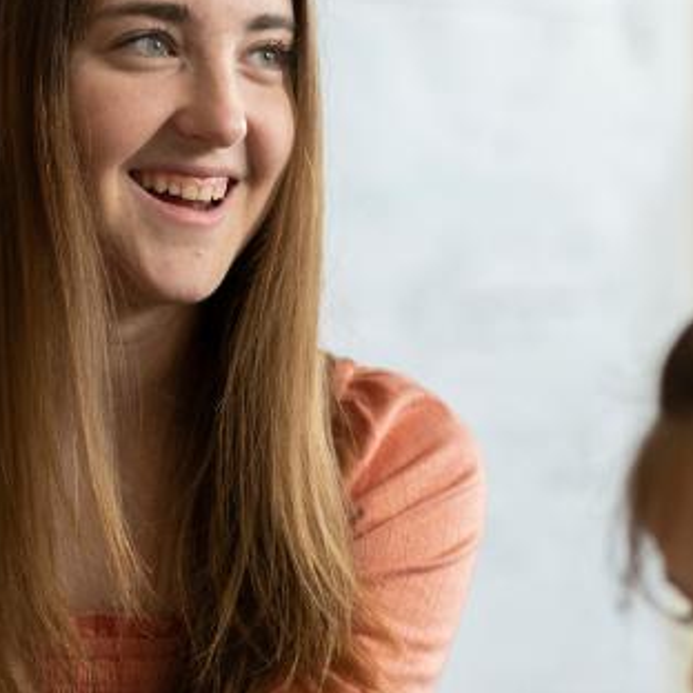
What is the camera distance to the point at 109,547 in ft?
5.88

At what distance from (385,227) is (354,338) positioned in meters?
0.17

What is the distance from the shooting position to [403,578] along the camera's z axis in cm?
183

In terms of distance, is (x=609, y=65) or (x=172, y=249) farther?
(x=609, y=65)

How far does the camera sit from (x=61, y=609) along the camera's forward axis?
1754mm

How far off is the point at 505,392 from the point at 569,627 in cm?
31

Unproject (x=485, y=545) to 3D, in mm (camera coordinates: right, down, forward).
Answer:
(171, 245, 3586)

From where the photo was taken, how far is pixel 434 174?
11.6ft

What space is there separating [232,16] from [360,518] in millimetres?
327

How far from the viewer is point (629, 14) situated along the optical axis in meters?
3.69

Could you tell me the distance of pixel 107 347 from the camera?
1.84 m

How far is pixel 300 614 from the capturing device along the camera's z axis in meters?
1.75

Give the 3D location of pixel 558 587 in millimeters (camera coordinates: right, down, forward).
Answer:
(266, 302, 3640)

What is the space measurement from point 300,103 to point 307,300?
129 millimetres

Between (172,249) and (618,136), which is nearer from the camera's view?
(172,249)

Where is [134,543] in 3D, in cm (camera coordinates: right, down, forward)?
(-13, 12, 182)

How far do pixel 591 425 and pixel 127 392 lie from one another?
1.84 meters

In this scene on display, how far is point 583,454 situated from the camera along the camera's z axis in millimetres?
3655

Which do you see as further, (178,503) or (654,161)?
(654,161)

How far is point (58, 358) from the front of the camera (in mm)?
1806

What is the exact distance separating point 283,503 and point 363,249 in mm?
1688
